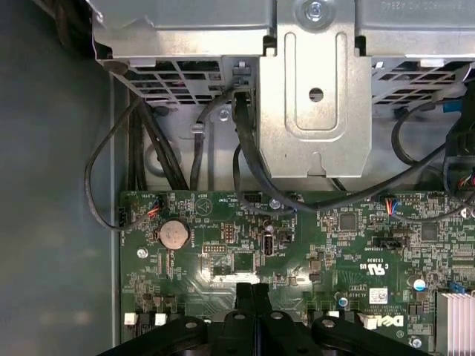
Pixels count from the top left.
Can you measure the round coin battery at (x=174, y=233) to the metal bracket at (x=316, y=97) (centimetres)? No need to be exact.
13 cm
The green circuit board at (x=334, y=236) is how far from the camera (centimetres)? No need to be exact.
Approximately 21 cm.
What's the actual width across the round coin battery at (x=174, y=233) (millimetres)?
About 21 mm.
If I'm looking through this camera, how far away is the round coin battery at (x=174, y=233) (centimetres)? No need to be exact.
20 cm or so.
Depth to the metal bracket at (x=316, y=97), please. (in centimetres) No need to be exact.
About 13 cm from the camera.
